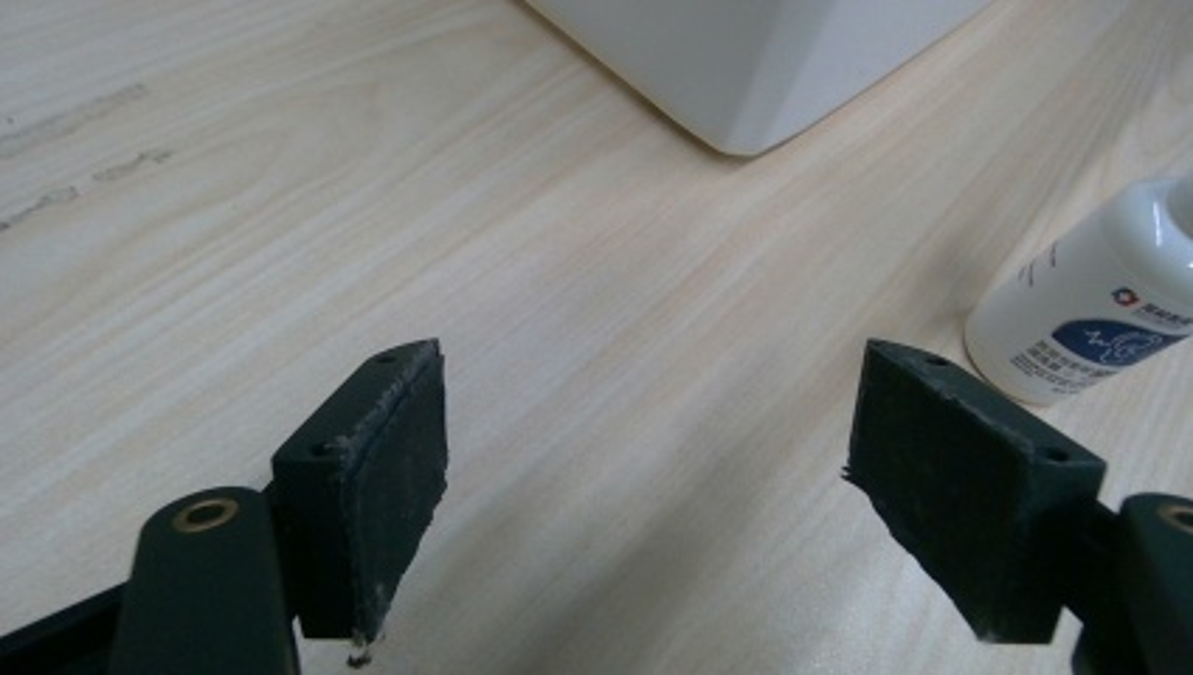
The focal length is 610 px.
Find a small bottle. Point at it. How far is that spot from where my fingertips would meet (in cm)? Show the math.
Where the fingertips would meet: pixel (648, 378), depth ≈ 11.4 cm
Small bottle: pixel (1087, 299), depth ≈ 12.6 cm
Forward = object depth - fingertip depth = 12.6 - 11.4 = 1.2 cm
Right of the fingertips ≈ 9.3 cm
Down from the fingertips ≈ -1.5 cm
Total distance = √(forward² + right² + down²) = √(1.2² + 9.3² + (-1.5)²) = 9.5 cm
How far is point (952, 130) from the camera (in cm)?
20.5
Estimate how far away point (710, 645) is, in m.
0.119
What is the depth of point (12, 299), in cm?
13.6
